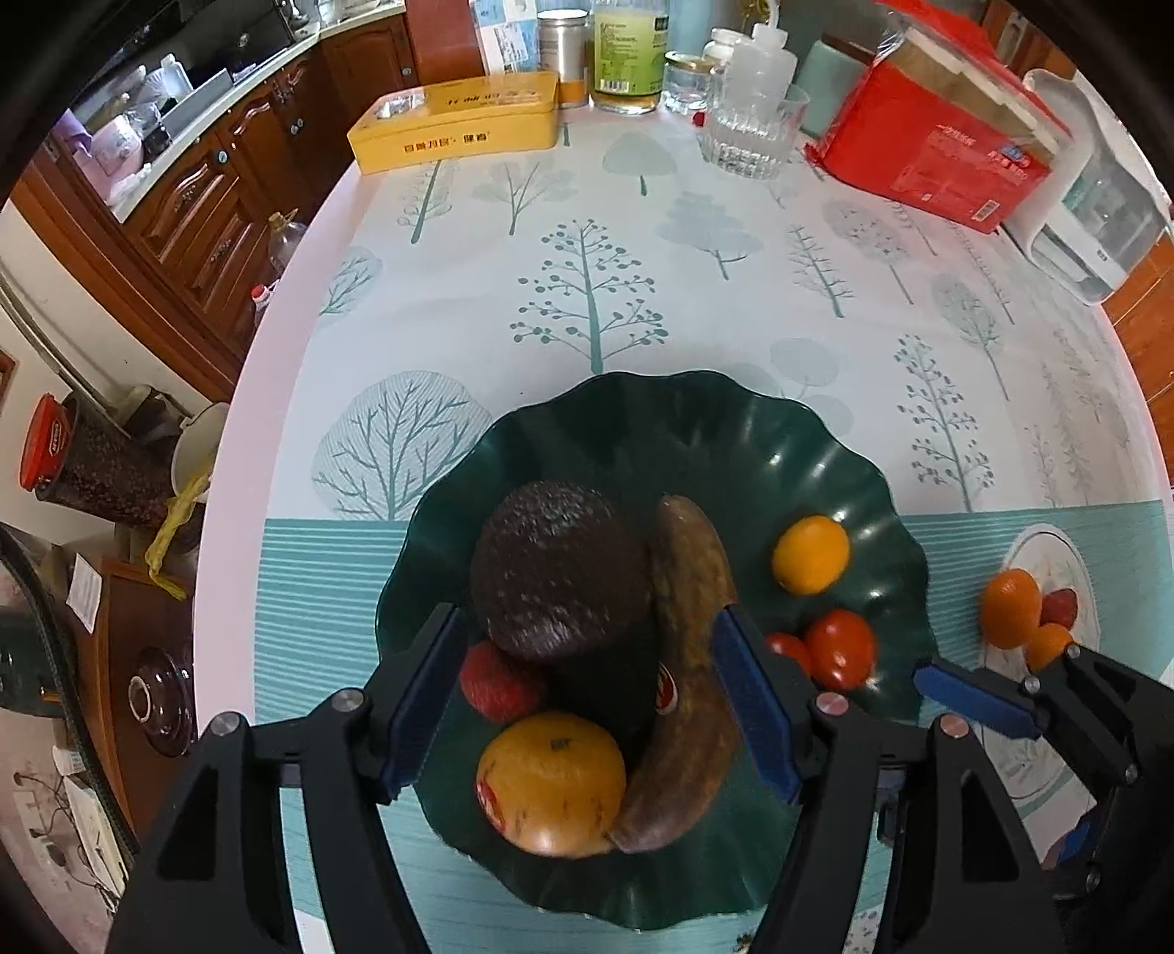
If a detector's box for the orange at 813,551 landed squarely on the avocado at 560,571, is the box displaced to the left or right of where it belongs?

Left

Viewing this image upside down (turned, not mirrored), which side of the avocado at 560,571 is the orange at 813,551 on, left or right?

Left

